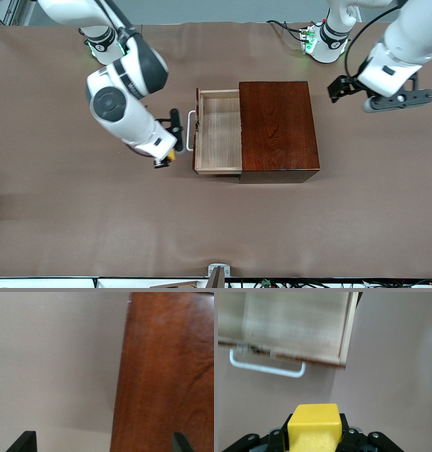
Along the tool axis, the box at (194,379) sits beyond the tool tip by 23.7 cm.
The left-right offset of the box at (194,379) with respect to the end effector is 14.1 cm to the right.
